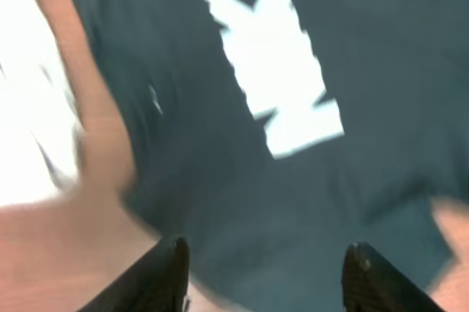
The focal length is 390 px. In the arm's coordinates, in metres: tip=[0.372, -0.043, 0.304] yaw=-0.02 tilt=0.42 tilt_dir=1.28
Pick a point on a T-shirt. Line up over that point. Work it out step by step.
T-shirt: at (424, 57)
Where the gripper would land: (232, 134)
Gap right in the image ≈ 0.207 m
Gap up in the image ≈ 0.085 m
Image right, in the arm's axes = (cos(yaw), sin(yaw)) = (cos(-0.02), sin(-0.02)) = (1.000, -0.020)
Image up, in the arm's axes = (-sin(yaw), cos(yaw)) = (0.020, 1.000)
Move = gap right × image right + gap up × image up = 0.207 × (1.000, -0.020) + 0.085 × (0.020, 1.000) = (0.209, 0.081) m
Goal = tip + move = (0.372, -0.043) + (0.209, 0.081) = (0.581, 0.038) m
Length of the move = √(0.209² + 0.081²) = 0.224 m
Already lined up (within 0.02 m)? 0.224 ≥ 0.02, so no
